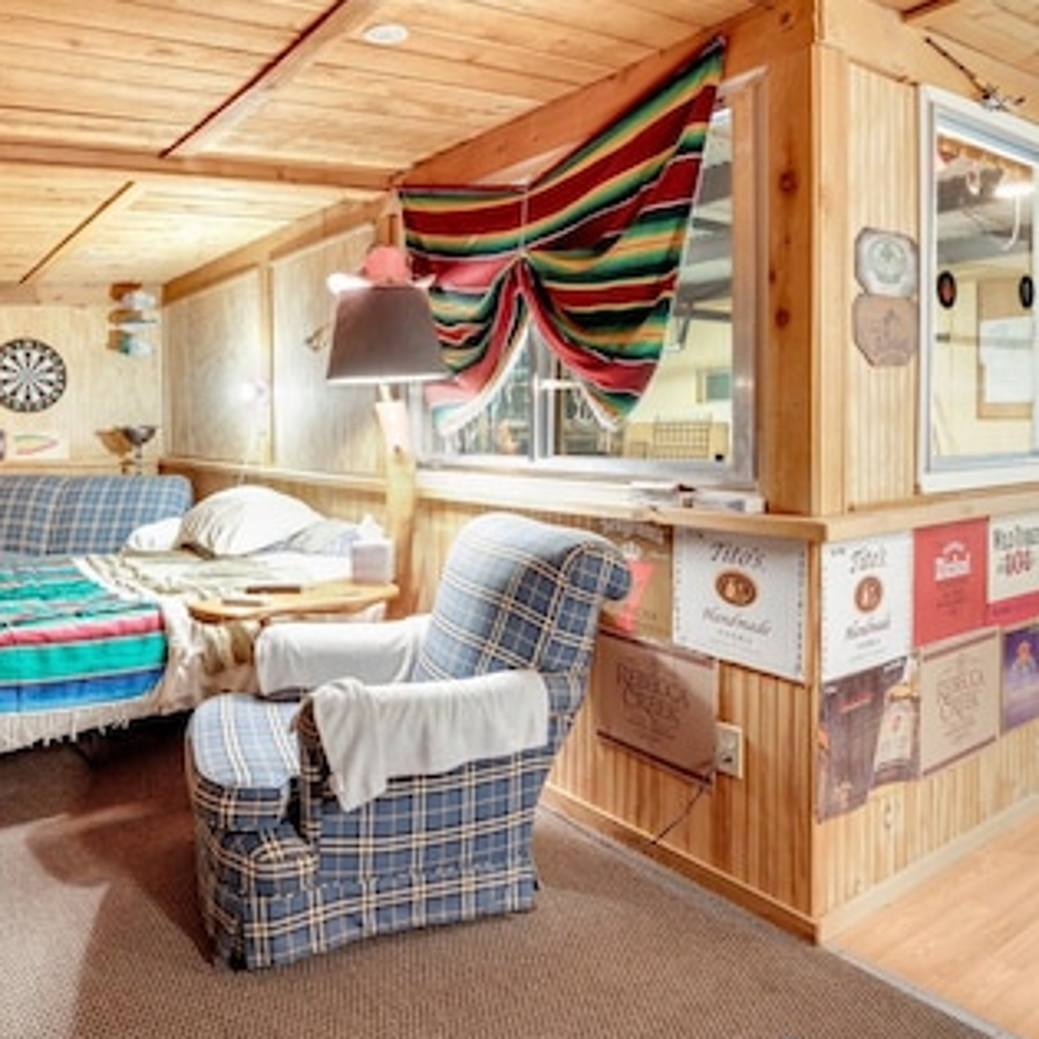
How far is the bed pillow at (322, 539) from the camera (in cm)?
421.9
